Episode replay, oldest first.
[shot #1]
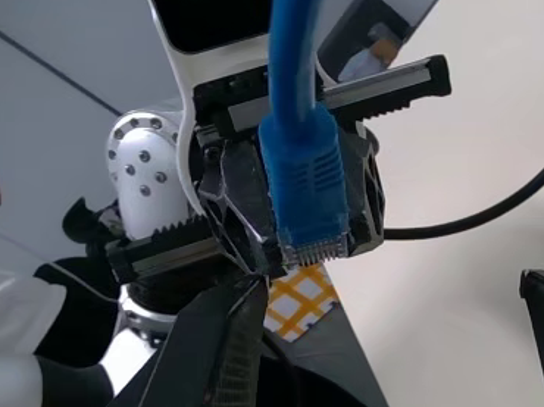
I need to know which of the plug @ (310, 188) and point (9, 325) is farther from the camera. Point (9, 325).
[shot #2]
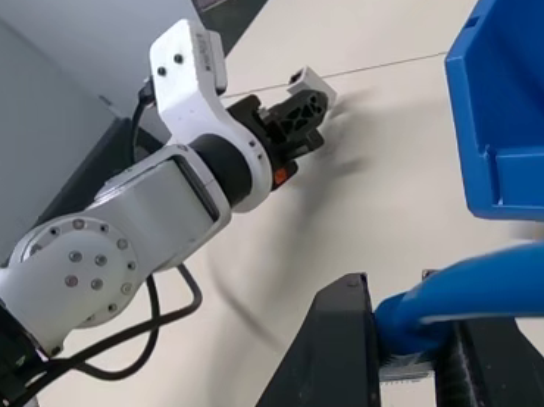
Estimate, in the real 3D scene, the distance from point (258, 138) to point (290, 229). About 8 centimetres.
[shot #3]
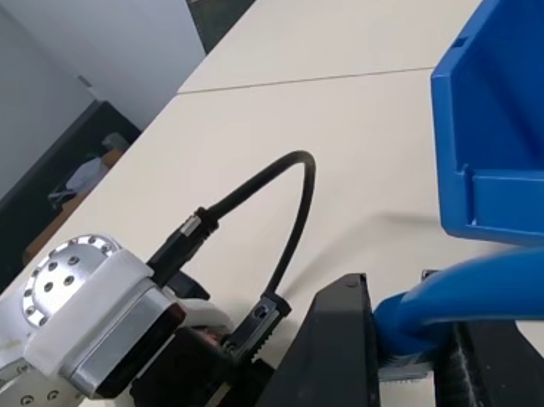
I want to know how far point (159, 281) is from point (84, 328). About 3 centimetres.
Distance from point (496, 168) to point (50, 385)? About 23 centimetres.
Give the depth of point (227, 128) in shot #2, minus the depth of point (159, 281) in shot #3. 14 centimetres.
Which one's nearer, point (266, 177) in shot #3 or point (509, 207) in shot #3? Point (509, 207) in shot #3.
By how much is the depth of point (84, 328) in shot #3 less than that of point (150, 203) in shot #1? 9 centimetres.
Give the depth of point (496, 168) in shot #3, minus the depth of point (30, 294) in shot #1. -64 centimetres.
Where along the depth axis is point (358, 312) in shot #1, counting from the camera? About 43 centimetres.
